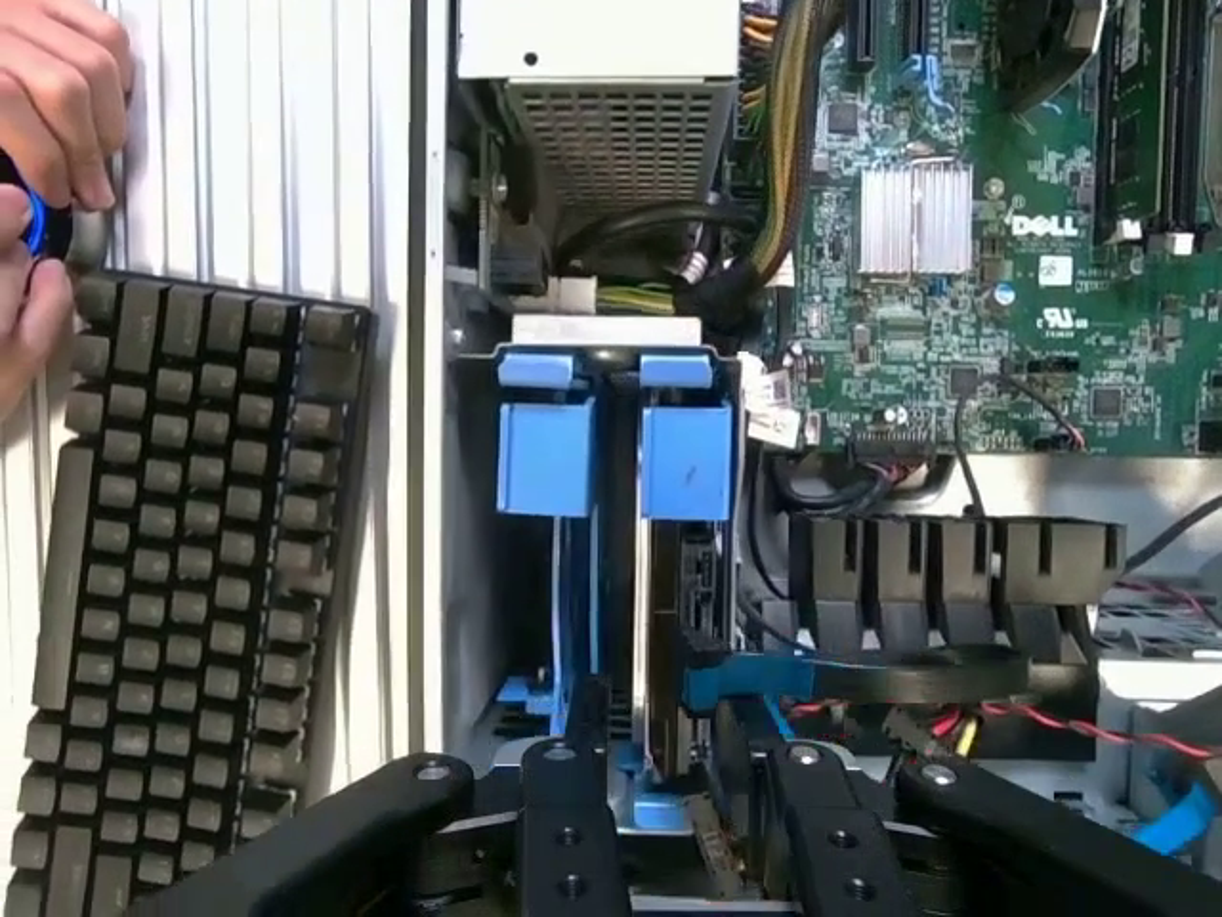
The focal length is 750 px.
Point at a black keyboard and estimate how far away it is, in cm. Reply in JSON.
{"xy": [201, 568], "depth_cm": 31.3}
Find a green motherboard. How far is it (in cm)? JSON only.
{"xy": [1110, 323], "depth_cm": 30.5}
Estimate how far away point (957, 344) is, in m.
0.308
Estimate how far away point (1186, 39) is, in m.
0.290
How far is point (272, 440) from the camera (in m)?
0.312
